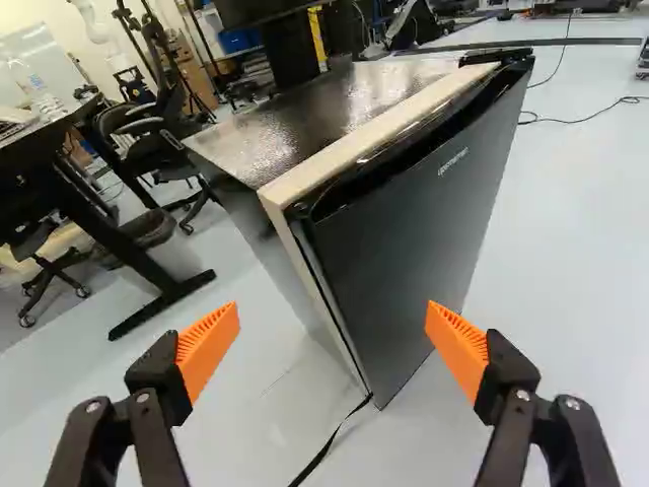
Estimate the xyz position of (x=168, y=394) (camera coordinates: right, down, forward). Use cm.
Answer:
(-7.6, 6.4, 10.9)

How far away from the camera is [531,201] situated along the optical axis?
1.234m

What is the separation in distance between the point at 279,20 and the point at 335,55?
1.072 m

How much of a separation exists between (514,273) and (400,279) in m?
0.868

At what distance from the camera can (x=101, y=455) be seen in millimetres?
91

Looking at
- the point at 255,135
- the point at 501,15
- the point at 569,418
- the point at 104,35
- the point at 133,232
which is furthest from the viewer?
the point at 501,15

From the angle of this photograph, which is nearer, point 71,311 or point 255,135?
point 255,135

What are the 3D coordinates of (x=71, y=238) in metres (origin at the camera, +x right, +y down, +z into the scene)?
(-2.099, -0.128, 1.863)

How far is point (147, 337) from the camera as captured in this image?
45.80 inches

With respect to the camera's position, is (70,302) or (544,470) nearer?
(544,470)

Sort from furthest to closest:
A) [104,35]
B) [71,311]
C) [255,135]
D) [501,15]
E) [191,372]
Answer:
[501,15] → [104,35] → [71,311] → [255,135] → [191,372]

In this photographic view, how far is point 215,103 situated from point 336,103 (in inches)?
195.62

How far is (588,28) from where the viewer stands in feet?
10.277

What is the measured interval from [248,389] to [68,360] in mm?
1063

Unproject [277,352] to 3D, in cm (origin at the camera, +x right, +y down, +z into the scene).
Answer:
(-23.1, 39.4, 97.1)

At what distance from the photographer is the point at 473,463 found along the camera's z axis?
2.102 ft

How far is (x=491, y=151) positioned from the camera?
397mm

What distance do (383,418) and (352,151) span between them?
0.804 metres

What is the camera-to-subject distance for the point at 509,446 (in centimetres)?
8.4

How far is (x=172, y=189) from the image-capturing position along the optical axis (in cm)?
232.2

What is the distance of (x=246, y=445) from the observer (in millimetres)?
779

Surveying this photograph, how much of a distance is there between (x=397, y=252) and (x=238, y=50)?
14.877 feet

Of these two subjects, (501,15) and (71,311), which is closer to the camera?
(71,311)
